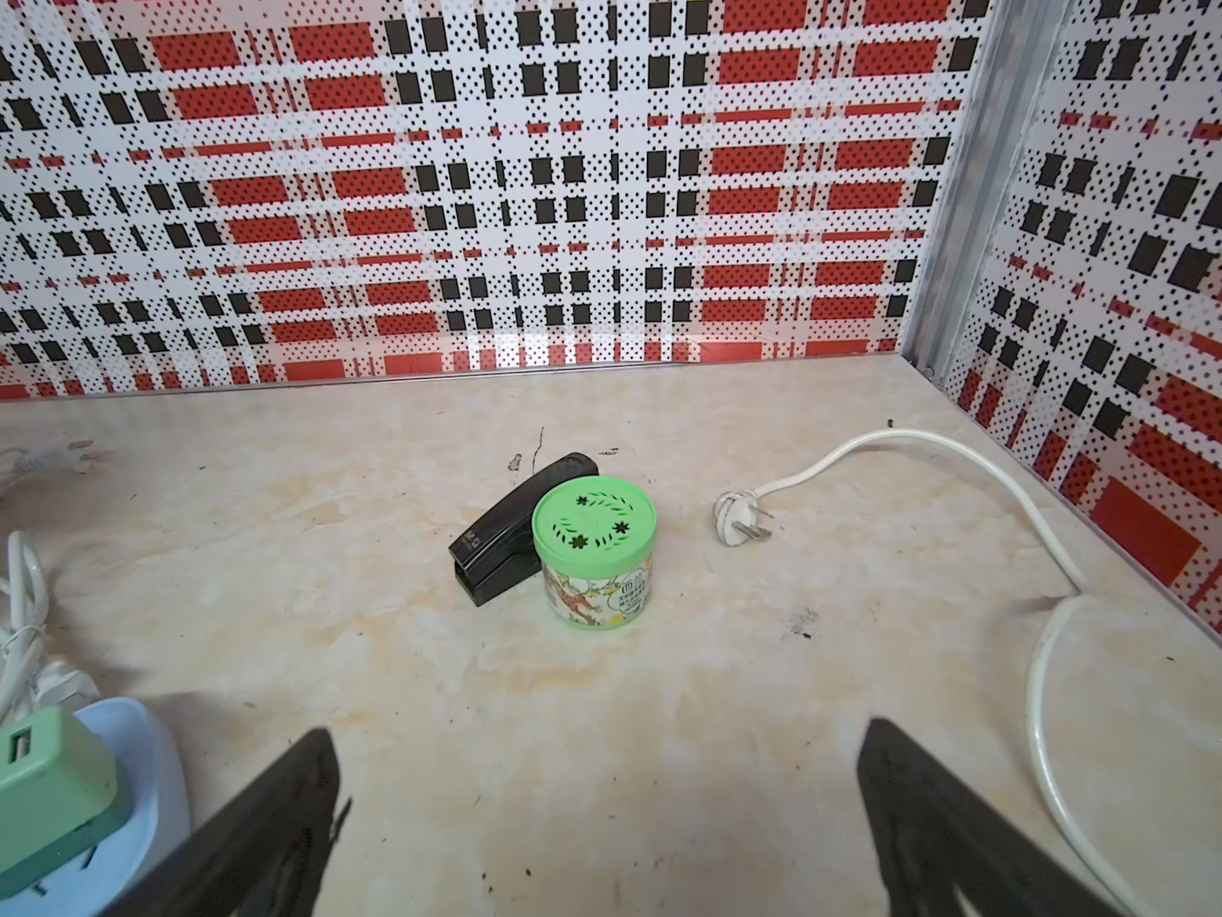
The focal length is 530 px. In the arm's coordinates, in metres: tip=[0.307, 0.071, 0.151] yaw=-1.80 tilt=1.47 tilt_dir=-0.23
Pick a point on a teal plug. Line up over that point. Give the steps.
Teal plug: at (26, 798)
Spot straight below the gripper: below the picture
Gap right in the picture ≈ -0.189 m
Gap up in the picture ≈ 0.039 m
Picture right, in the arm's axes = (cos(yaw), sin(yaw)) = (cos(-1.80), sin(-1.80)) = (-0.227, -0.974)
Picture up, in the arm's axes = (-sin(yaw), cos(yaw)) = (0.974, -0.227)
Move = gap right * picture right + gap up * picture up = -0.189 * (-0.227, -0.974) + 0.039 * (0.974, -0.227) = (0.081, 0.175) m
Target = tip + move = (0.307, 0.071) + (0.081, 0.175) = (0.388, 0.246) m
Length of the move = sqrt(0.081^2 + 0.175^2) = 0.193 m
Lined up before the move (within 0.02 m)? 0.193 >= 0.02, so no
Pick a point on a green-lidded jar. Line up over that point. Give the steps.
Green-lidded jar: at (594, 517)
Spot straight below the gripper: below the picture
Gap right in the picture ≈ 0.002 m
Gap up in the picture ≈ 0.174 m
Picture right, in the arm's axes = (cos(yaw), sin(yaw)) = (cos(-1.80), sin(-1.80)) = (-0.227, -0.974)
Picture up, in the arm's axes = (-sin(yaw), cos(yaw)) = (0.974, -0.227)
Move = gap right * picture right + gap up * picture up = 0.002 * (-0.227, -0.974) + 0.174 * (0.974, -0.227) = (0.169, -0.041) m
Target = tip + move = (0.307, 0.071) + (0.169, -0.041) = (0.476, 0.030) m
Length of the move = sqrt(0.169^2 + (-0.041)^2) = 0.174 m
Lined up before the move (within 0.02 m)? 0.174 >= 0.02, so no
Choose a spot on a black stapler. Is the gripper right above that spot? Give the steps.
Black stapler: at (496, 556)
Spot straight below the gripper: below the picture
Gap right in the picture ≈ -0.056 m
Gap up in the picture ≈ 0.174 m
Picture right, in the arm's axes = (cos(yaw), sin(yaw)) = (cos(-1.80), sin(-1.80)) = (-0.227, -0.974)
Picture up, in the arm's axes = (-sin(yaw), cos(yaw)) = (0.974, -0.227)
Move = gap right * picture right + gap up * picture up = -0.056 * (-0.227, -0.974) + 0.174 * (0.974, -0.227) = (0.182, 0.015) m
Target = tip + move = (0.307, 0.071) + (0.182, 0.015) = (0.489, 0.086) m
Length of the move = sqrt(0.182^2 + 0.015^2) = 0.183 m
Lined up (within 0.02 m)? 0.183 >= 0.02, so no
